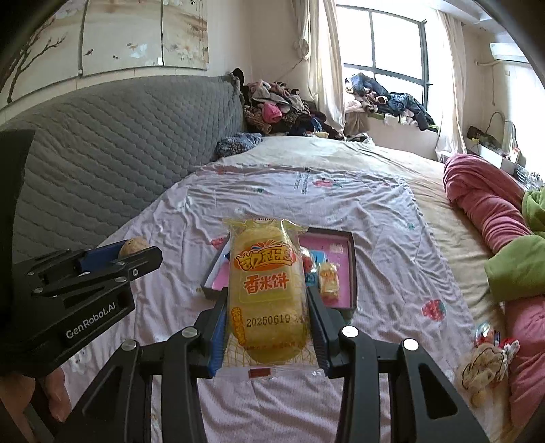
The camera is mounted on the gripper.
Seen from the camera, pixel <118, 311> lies at a depth of 3.3 inches.
The distance between the lens and pixel <200, 237> is 22.1 inches.
Pixel <285, 229> appears at a camera distance of 5.1 inches.
Measured point to point, pixel <214, 389> and pixel <200, 237> are 15.8 inches apart.
